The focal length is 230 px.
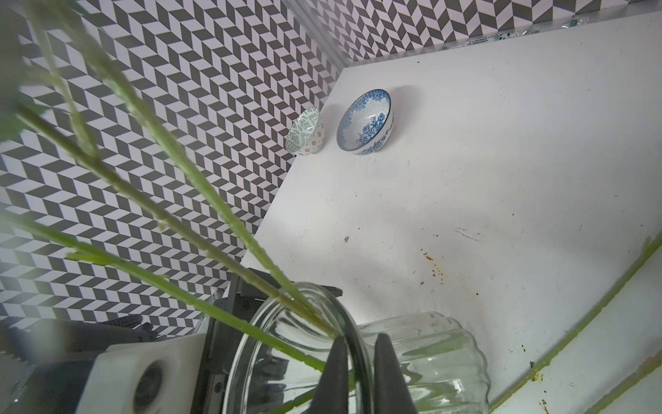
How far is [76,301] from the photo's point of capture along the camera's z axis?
1.568 ft

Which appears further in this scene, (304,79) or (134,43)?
(304,79)

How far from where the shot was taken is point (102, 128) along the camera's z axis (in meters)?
0.434

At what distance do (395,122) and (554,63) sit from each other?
222 millimetres

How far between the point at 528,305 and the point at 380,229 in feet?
0.630

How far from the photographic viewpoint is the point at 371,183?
1.357ft

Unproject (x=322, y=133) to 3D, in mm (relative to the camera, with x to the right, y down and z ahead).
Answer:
(-39, -173, 545)

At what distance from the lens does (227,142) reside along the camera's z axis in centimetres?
56.4

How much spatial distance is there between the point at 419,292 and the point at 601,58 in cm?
33.9

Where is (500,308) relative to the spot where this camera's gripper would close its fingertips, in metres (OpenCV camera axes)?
(0.164, 0.042, 0.143)

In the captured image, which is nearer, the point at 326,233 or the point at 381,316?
the point at 381,316

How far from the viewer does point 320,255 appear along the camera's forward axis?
1.367ft

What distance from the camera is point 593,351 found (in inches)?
7.52

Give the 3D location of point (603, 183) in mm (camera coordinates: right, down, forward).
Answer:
(262, -27, 229)

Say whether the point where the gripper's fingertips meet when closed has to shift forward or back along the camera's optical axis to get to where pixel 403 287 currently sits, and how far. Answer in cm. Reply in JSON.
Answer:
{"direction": "forward", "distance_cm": 21.1}

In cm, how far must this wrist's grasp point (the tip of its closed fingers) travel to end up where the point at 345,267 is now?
28.0

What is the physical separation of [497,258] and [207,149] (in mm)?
592

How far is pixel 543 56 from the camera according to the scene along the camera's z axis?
316 mm

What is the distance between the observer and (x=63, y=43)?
0.391 metres

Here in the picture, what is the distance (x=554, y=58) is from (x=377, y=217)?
0.307 m

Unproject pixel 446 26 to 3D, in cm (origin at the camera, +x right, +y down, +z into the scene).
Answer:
(19.1, -31.1, 41.6)

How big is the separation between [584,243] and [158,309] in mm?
810

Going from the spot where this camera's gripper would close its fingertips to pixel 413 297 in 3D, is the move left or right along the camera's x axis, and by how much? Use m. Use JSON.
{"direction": "right", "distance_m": 0.093}

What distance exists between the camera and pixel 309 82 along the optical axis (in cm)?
65.4

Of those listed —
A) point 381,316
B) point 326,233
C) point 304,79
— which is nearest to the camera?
point 381,316

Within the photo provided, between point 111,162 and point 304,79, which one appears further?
point 304,79

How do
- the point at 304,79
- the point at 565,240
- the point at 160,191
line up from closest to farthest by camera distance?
the point at 565,240, the point at 160,191, the point at 304,79
